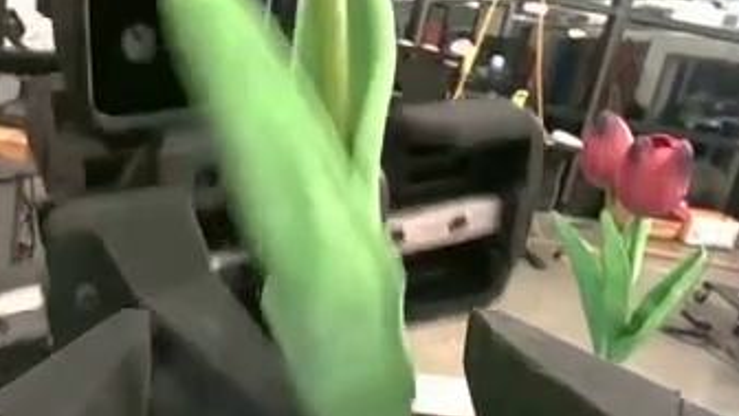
Work out how far the surface at x=9, y=344 is from the surface at x=320, y=122.
~9.6 centimetres
Work out how far the surface at x=350, y=111 is from the camera's viewpoint.
~10.1 centimetres
Estimate the real-world distance between the surface at x=346, y=395 and the surface at x=328, y=300.
~1.6 centimetres
